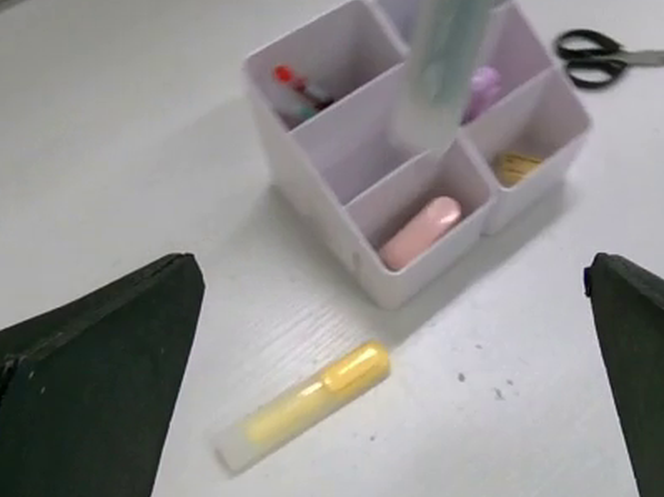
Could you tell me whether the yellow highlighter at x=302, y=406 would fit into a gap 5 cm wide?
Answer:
yep
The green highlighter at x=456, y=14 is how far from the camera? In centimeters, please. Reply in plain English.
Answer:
About 21 cm.
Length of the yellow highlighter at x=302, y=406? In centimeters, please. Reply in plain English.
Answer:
It's 12 cm long.
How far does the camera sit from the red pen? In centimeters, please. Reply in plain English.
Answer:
I'd say 41 cm.
